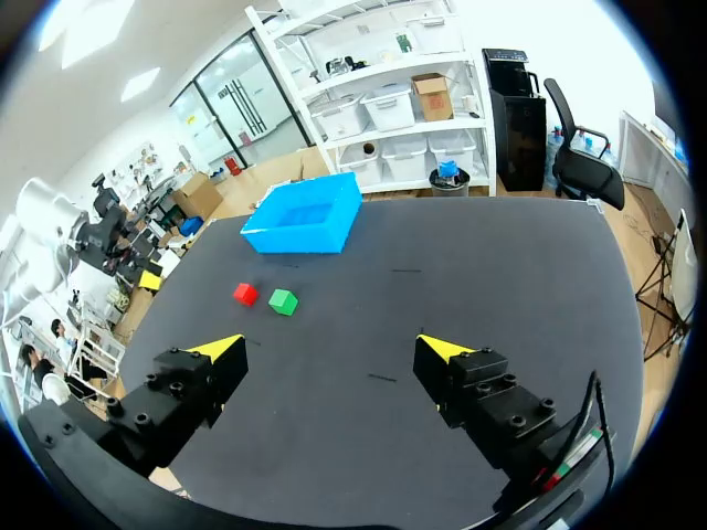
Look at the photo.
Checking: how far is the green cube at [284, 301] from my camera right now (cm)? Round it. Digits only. 35
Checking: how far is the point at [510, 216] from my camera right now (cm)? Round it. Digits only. 32
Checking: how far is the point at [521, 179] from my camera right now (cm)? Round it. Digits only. 121
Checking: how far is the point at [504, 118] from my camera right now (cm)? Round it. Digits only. 100
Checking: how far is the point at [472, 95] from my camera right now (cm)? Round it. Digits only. 102
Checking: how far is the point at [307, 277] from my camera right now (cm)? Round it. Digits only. 41
